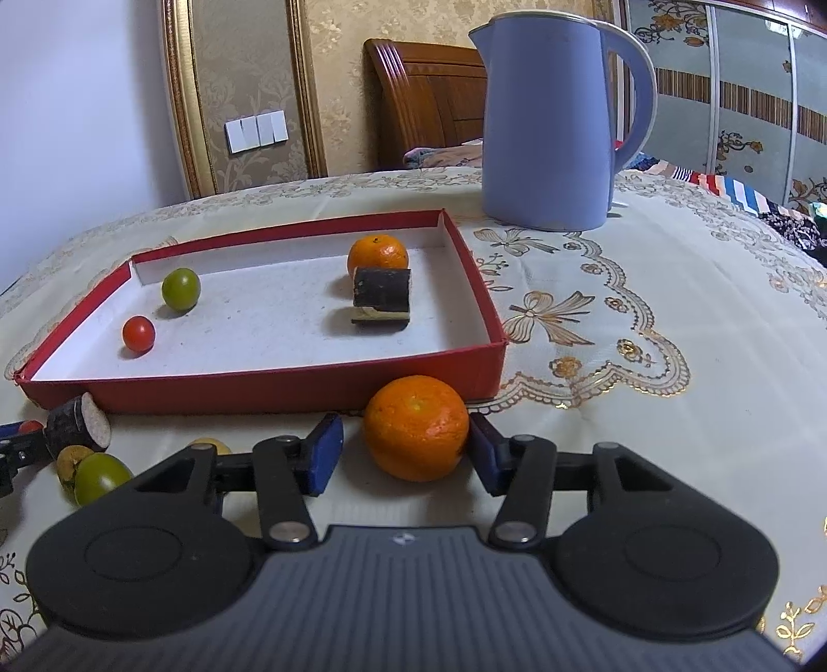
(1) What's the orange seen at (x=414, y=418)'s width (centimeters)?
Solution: about 3.6 cm
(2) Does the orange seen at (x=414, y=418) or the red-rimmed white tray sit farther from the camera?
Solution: the red-rimmed white tray
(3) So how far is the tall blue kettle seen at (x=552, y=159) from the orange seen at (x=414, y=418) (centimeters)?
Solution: about 31.6 cm
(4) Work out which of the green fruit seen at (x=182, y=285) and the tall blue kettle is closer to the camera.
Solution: the green fruit
